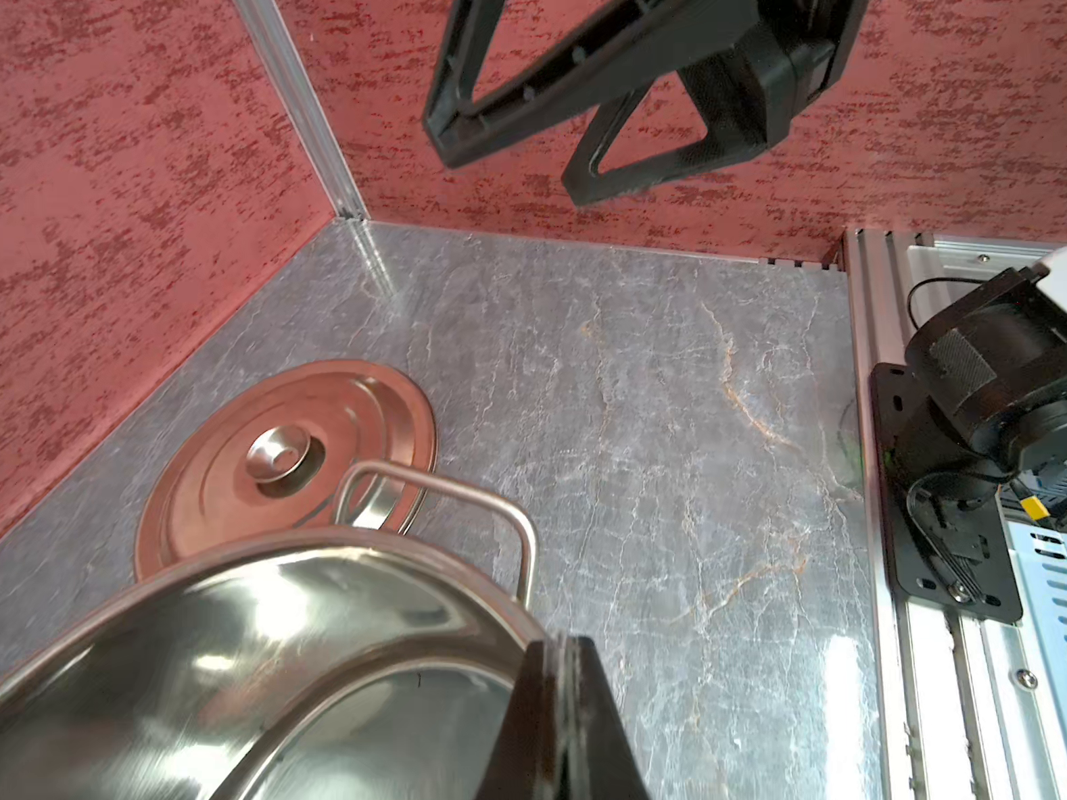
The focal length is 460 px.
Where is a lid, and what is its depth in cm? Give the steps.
Location: (252, 477)
Edges: (151, 493), (431, 410)
Span in the image = √((431 − 151)² + (493 − 410)²) = 292 px
Real span ≈ 26.3 cm
Distance from the camera = focal length × real span ÷ span in the image = 460 × 26.3 ÷ 292 = 41.4 cm
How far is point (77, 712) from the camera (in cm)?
18.0
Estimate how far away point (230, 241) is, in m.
0.595
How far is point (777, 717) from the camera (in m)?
0.277
